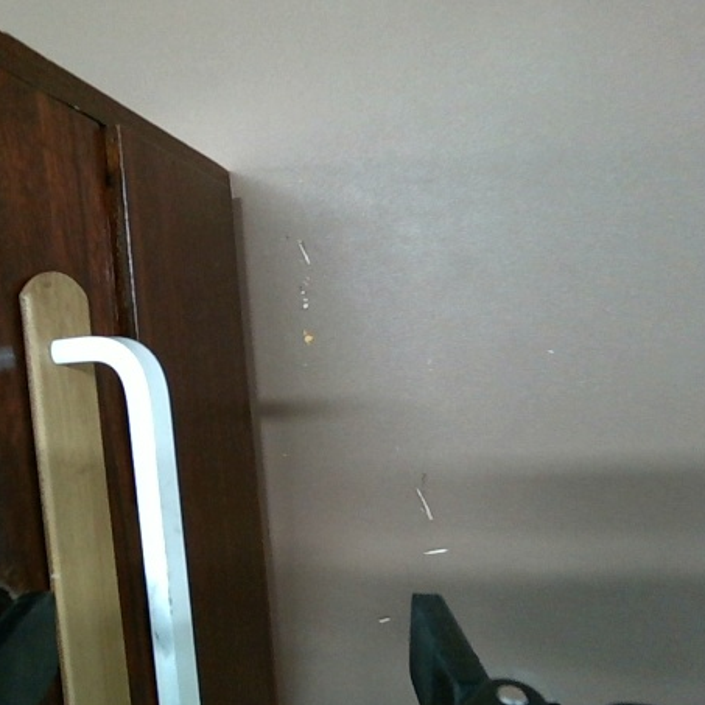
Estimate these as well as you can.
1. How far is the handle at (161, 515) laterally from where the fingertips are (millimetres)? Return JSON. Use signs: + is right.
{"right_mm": -21}
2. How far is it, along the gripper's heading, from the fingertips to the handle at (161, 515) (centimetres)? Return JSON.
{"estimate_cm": 1}
